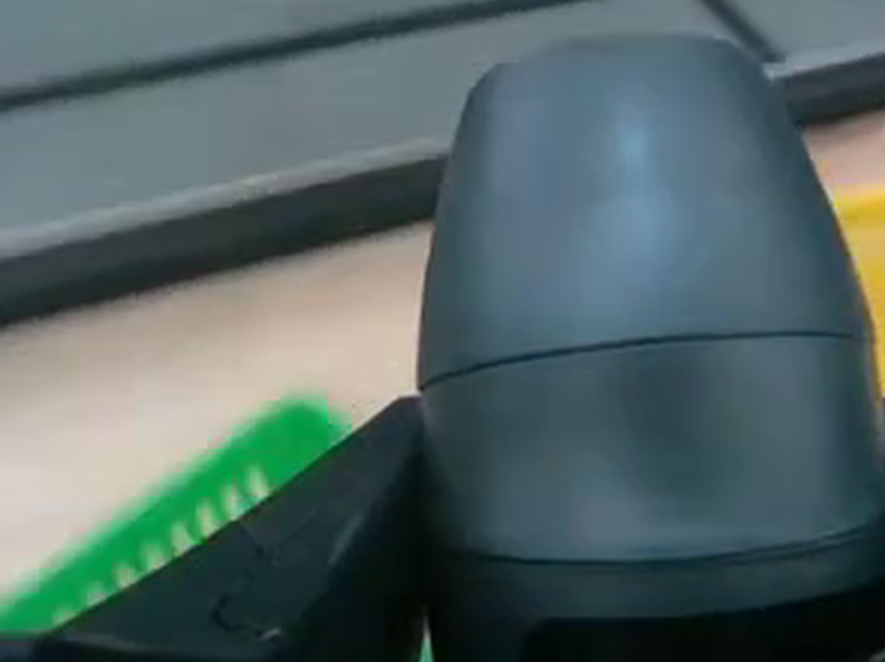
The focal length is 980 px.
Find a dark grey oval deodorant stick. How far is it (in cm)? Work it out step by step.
Position in the image: (645, 329)
Edges: (425, 456), (884, 411)
Apparent span = √((884 − 425)² + (456 − 411)²) = 461 px
Physical span ≈ 4.2 cm
Distance = focal length × physical span / apparent span = 980 × 4.2 / 461 = 8.9 cm
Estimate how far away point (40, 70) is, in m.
1.798
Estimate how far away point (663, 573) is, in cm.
7.6
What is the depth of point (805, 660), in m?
0.075
